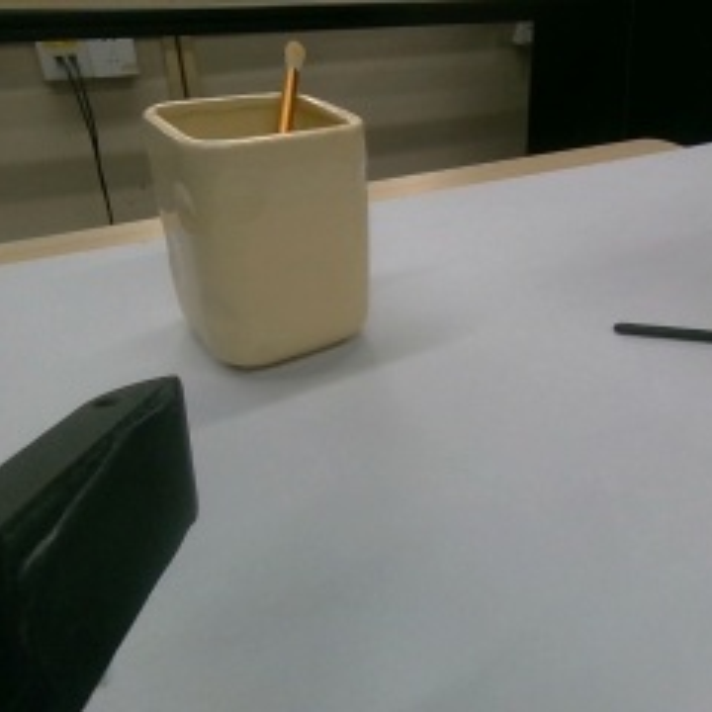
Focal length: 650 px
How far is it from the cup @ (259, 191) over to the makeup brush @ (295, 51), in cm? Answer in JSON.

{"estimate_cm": 10.3}

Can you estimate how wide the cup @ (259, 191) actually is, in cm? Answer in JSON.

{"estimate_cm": 9.1}

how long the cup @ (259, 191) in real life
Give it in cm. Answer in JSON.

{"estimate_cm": 13.6}

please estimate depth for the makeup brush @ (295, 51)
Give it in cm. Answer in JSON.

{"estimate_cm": 32.0}

